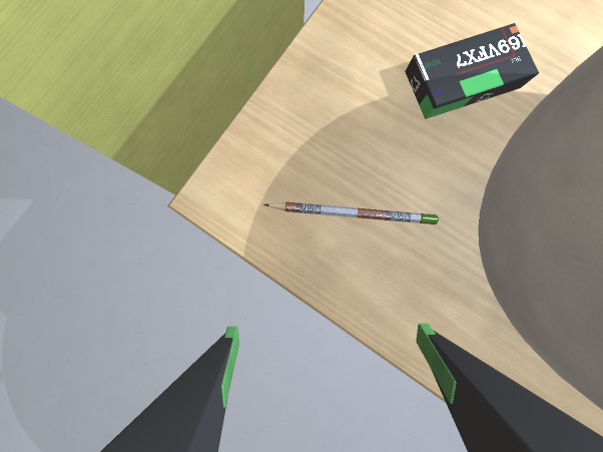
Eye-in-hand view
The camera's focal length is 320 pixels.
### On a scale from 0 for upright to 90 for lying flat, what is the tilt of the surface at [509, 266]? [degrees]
8

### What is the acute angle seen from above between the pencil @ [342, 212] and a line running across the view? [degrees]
5

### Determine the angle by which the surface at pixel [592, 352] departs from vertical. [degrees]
2

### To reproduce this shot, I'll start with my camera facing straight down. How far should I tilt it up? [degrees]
7

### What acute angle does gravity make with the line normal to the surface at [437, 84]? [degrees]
0

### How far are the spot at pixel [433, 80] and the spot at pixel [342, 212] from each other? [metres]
0.118

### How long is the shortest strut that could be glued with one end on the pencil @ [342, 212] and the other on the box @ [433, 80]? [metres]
0.076

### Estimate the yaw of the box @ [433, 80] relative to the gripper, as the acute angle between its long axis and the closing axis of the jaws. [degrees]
18

